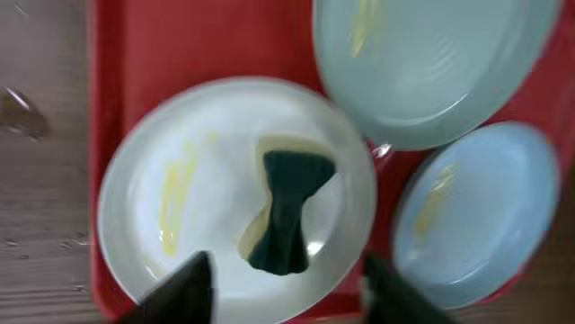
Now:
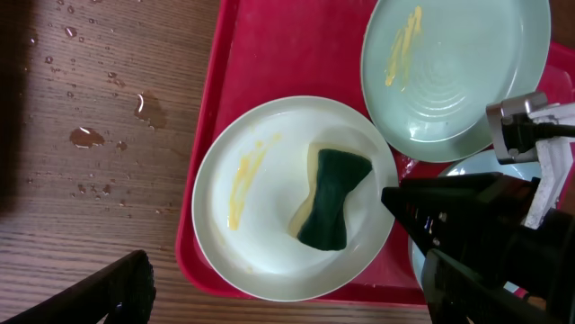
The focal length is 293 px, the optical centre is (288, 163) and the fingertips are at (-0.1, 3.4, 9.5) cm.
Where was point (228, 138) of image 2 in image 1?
[144, 142]
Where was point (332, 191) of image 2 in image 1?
[287, 204]
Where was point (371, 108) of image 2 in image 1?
[332, 84]
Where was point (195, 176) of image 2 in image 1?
[99, 198]
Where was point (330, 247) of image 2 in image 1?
[288, 271]
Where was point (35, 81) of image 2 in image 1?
out of view
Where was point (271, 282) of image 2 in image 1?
[224, 310]
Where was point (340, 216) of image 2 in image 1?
[298, 232]
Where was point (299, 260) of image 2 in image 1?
[255, 282]
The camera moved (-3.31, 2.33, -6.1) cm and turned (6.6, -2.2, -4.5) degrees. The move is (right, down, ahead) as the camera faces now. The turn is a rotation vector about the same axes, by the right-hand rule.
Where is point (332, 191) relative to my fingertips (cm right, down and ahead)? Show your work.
Same point in image 1: (287, 204)
Lens distortion: small
With the camera's turn undone = (287, 204) rotated by (-6.6, 2.2, 4.5) degrees = (294, 239)
Disparity in y = 239 - 191 = 48 px
Pixels from centre = 239 - 163 = 76 px
Depth = (focal length * move down - pixels from centre * move ahead) / disparity = (293 * 2.33 - 76 * (-6.1)) / 48 = (682.69 - (-463.6)) / 48 = 1146.29 / 48 = 23.9 cm
Right of the camera = (x - centre x) * depth / focal length = (332 - 288) * 23.9 / 293 = 3.6 cm
Down from the camera = (y - centre y) * depth / focal length = (191 - 163) * 23.9 / 293 = 2.3 cm
From the fingertips = (right, down, depth) - fingertips = (3.6, 2.3, 23.9) - (-0.1, 3.4, 9.5) = (3.7, -1.1, 14.4) cm
Is that point where the fingertips would close? no
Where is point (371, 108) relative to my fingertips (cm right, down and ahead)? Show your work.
Same point in image 1: (332, 84)
Lens distortion: small
With the camera's turn undone = (332, 84) rotated by (-6.6, 2.2, 4.5) degrees = (347, 123)
Disparity in x = 347 - 371 = -24 px
Pixels from centre = 347 - 288 = 59 px
Depth = (focal length * move right - pixels from centre * move ahead) / disparity = (293 * (-3.31) - 59 * (-6.1)) / (-24) = (-969.83 - (-359.9)) / (-24) = -609.93 / (-24) = 25.4 cm
Right of the camera = (x - centre x) * depth / focal length = (371 - 288) * 25.4 / 293 = 7.2 cm
Down from the camera = (y - centre y) * depth / focal length = (108 - 163) * 25.4 / 293 = -4.8 cm
From the fingertips = (right, down, depth) - fingertips = (7.2, -4.8, 25.4) - (-0.1, 3.4, 9.5) = (7.3, -8.2, 15.9) cm
Is that point where the fingertips would close? no
